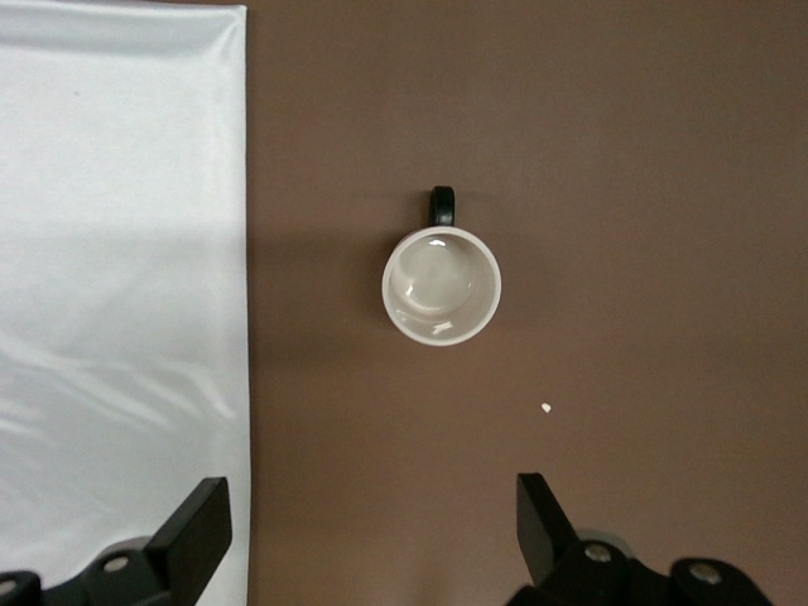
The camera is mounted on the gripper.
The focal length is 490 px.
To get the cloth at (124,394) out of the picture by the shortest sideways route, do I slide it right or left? left
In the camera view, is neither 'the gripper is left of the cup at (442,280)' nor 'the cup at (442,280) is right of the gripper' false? yes
